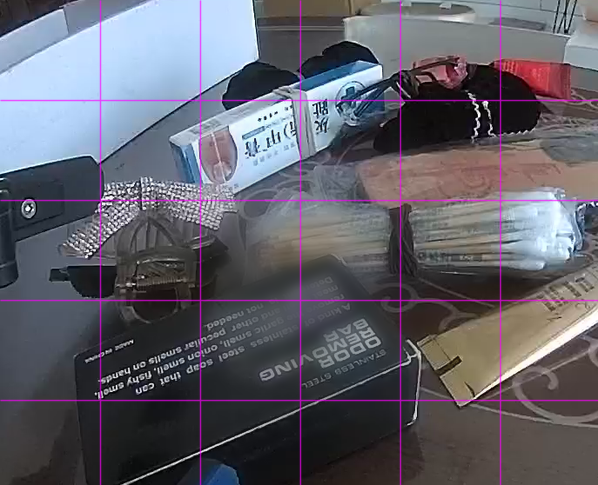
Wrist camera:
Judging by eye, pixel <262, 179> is 0.324 metres from the camera.
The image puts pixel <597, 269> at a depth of 0.186 metres.
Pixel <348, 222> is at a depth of 0.223 metres.
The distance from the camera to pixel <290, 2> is 2.977 metres.
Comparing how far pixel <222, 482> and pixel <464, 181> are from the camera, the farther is pixel <464, 181>.
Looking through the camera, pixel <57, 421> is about 0.200 metres away.
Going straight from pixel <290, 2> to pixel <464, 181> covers 3.053 metres.
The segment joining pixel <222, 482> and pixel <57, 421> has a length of 0.130 metres.
